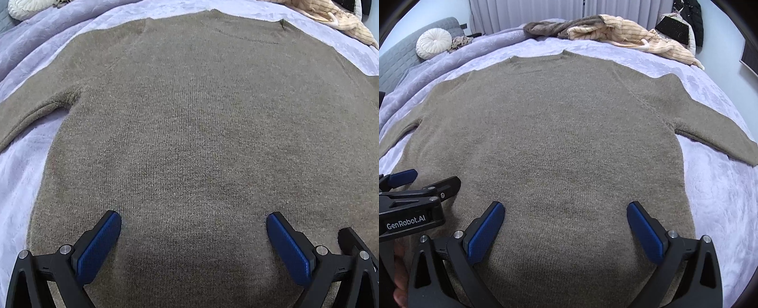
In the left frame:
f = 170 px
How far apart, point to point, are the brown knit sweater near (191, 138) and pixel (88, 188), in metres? About 0.079 metres
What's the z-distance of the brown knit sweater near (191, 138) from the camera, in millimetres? About 116 millimetres
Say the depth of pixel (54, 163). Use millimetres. About 111 millimetres
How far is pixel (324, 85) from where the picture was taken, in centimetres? About 13.5 centimetres
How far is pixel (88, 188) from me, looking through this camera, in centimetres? About 10.5 centimetres
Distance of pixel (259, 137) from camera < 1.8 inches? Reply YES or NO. NO
